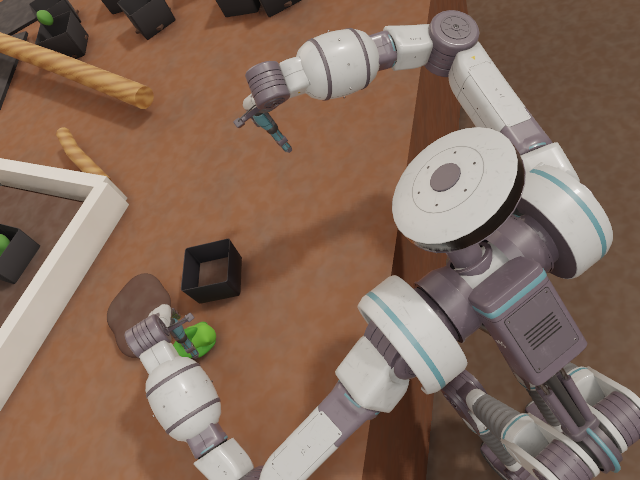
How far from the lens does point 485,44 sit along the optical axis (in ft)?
10.145

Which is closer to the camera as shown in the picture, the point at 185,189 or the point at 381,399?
the point at 381,399

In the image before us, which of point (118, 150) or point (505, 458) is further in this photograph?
point (118, 150)

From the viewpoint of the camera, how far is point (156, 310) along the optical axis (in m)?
1.563

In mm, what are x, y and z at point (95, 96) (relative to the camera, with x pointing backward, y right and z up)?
(-2571, -973, 622)

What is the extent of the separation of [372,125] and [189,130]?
727mm

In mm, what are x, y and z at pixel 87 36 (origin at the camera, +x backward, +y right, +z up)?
(-2839, -1113, 974)

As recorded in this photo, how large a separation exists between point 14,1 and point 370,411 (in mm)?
3256

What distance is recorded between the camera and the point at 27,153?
250.4cm

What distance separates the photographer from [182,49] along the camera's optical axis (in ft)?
8.366

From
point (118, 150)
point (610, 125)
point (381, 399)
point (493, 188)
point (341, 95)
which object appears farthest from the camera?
point (610, 125)

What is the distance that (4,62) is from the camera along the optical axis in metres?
2.936

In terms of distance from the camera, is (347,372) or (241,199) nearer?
(347,372)

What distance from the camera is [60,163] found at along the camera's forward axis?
2392 mm

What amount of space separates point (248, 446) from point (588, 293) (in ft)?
4.693

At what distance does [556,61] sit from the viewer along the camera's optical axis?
2878mm

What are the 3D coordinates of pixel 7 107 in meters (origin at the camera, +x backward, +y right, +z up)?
(-2.756, -1.453, 0.616)

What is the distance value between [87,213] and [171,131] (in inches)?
19.27

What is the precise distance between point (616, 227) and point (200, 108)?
169.1 centimetres

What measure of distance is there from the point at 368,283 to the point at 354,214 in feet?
0.804

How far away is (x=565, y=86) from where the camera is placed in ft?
9.120

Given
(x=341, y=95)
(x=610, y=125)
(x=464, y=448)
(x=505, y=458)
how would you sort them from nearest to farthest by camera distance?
(x=341, y=95), (x=505, y=458), (x=464, y=448), (x=610, y=125)

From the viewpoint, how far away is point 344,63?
127.2cm
